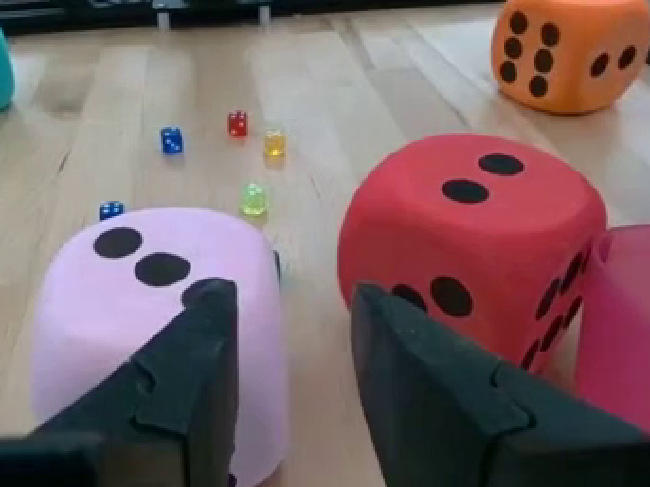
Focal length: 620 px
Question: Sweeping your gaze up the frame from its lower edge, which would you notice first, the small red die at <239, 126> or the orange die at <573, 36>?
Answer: the small red die

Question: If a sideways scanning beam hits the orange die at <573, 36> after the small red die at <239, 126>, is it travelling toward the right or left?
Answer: right

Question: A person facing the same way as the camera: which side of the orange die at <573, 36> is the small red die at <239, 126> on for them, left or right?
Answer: left

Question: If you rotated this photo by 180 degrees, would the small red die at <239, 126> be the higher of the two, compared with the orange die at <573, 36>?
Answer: yes

